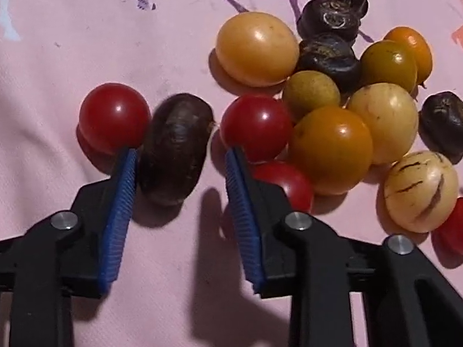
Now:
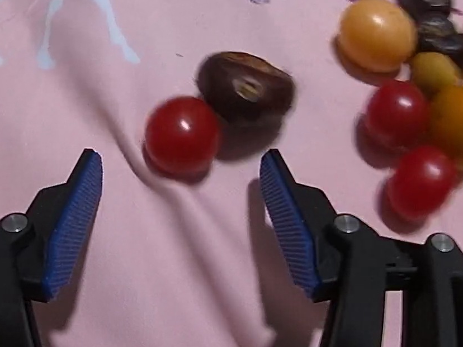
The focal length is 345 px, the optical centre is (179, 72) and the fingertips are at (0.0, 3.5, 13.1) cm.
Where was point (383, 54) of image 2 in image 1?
[256, 67]
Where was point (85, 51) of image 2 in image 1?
out of view
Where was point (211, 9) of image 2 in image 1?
[99, 10]
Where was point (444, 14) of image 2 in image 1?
[343, 36]
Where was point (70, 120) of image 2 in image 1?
out of view
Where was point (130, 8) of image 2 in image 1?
[24, 0]
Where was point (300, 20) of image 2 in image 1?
[183, 29]
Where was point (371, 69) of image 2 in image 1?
[245, 82]
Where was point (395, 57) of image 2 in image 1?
[269, 71]
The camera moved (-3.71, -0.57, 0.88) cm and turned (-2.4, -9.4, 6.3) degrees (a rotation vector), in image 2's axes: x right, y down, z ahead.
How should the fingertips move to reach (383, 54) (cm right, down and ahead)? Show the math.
Same point in image 1: (256, 67)
Lens distortion: too large to triangulate
Depth by eye ≈ 14.7 cm
Right of the camera ≈ 9.9 cm
Down from the camera ≈ -0.9 cm
From the fingertips = (right, down, depth) - fingertips = (9.9, -0.9, 14.7) - (0.0, 3.5, 13.1) = (9.9, -4.4, 1.6) cm
Would closing now pinch that exact spot? no
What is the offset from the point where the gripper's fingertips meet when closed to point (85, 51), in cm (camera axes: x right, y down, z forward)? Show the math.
Same point in image 1: out of view, so can't triangulate
Depth by eye ≈ 16.9 cm
Right of the camera = (x - centre x) × depth / focal length = (85 - 179) × 16.9 / 345 = -4.6 cm
Down from the camera = (y - centre y) × depth / focal length = (51 - 72) × 16.9 / 345 = -1.0 cm
From the fingertips = (right, down, depth) - fingertips = (-4.6, -1.0, 16.9) - (0.0, 3.5, 13.1) = (-4.6, -4.5, 3.8) cm
Would closing now pinch that exact spot? no
